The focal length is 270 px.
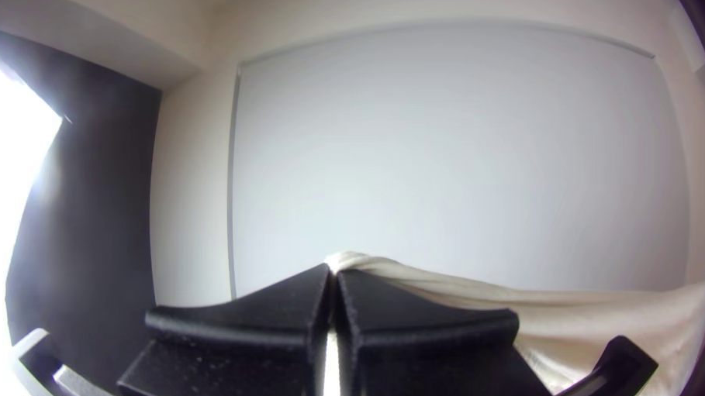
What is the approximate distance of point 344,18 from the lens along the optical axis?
77.8 centimetres

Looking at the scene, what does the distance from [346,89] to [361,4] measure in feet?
1.172

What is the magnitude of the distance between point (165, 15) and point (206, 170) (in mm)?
734

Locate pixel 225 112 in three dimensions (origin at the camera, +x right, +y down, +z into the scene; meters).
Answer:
(-0.486, -0.334, 0.915)

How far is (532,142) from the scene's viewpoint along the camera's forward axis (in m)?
0.598

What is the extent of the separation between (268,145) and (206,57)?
2.100 feet

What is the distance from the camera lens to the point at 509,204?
61.1 cm

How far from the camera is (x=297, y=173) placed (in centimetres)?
79.7

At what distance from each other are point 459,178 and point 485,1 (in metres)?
0.628

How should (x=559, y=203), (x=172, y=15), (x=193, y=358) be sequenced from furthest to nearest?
1. (x=172, y=15)
2. (x=559, y=203)
3. (x=193, y=358)

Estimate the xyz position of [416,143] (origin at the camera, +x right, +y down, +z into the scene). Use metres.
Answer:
(0.174, -0.145, 0.695)

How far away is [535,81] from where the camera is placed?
0.594 metres

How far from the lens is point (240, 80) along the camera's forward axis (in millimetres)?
907

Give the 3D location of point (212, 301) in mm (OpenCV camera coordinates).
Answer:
(-534, 402, 879)

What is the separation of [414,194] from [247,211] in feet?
1.776

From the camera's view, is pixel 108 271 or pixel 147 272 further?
pixel 147 272

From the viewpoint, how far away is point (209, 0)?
2.889 ft

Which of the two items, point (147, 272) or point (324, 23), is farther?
point (147, 272)

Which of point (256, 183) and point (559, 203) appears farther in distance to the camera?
point (256, 183)

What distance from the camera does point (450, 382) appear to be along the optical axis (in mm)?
35

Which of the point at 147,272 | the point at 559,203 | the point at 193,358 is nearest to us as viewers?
the point at 193,358

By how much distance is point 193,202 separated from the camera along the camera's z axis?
936mm

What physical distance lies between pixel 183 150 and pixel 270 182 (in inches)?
20.33
